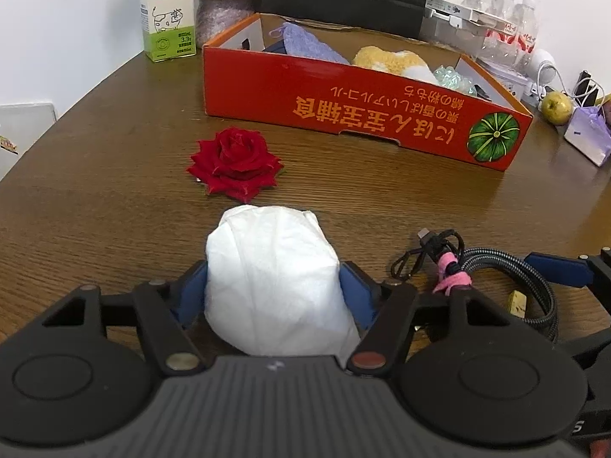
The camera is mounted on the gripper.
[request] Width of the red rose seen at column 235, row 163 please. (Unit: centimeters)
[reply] roughly 5.6 cm
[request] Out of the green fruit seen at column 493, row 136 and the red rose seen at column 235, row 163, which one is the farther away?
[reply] the green fruit
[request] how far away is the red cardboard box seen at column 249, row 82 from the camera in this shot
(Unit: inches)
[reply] roughly 10.6 in
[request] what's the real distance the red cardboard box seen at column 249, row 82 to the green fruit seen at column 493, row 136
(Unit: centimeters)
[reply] roughly 24.0 cm
